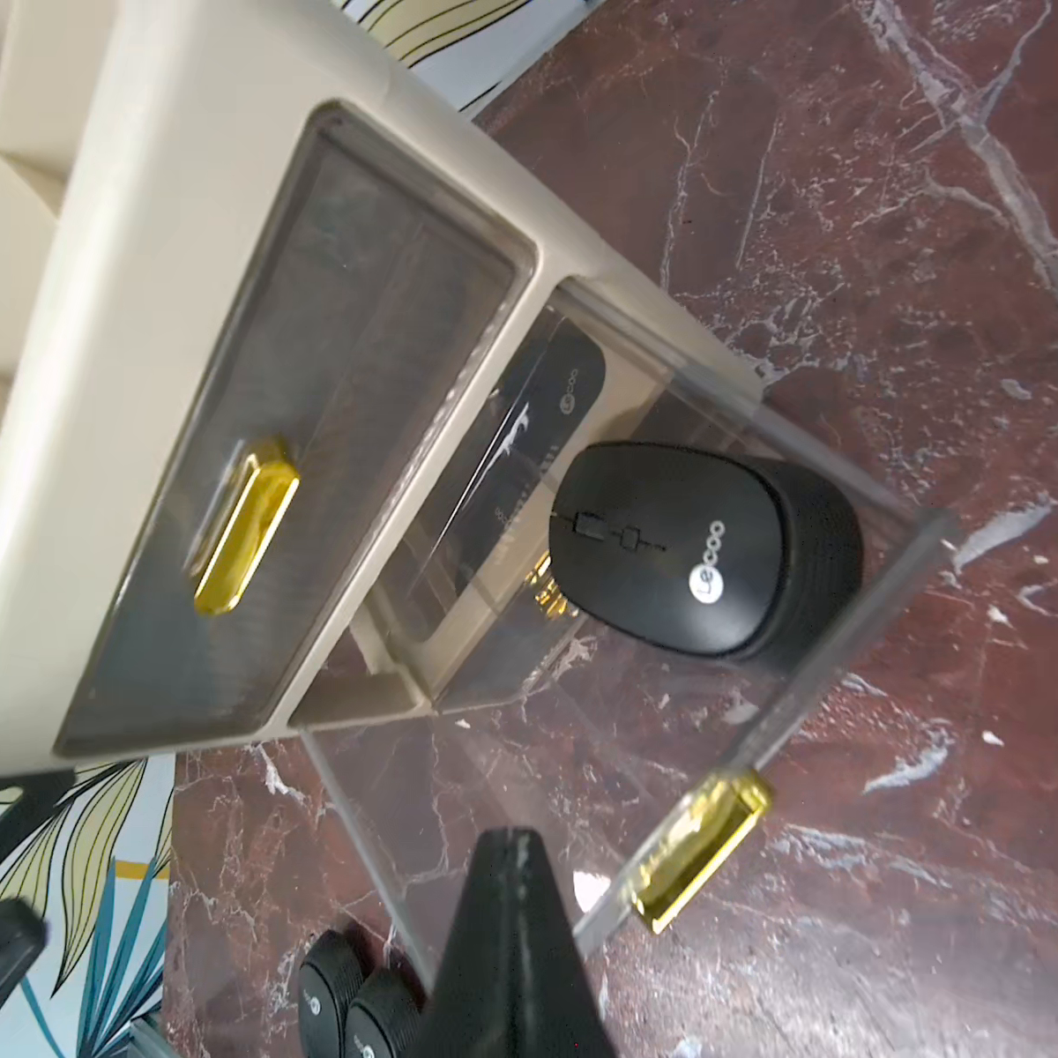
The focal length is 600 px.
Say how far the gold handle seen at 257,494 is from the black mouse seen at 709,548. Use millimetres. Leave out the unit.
120
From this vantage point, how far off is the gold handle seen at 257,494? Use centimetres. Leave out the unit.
14.9
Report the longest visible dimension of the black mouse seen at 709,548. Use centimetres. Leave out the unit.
9.5
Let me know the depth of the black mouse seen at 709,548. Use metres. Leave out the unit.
0.163
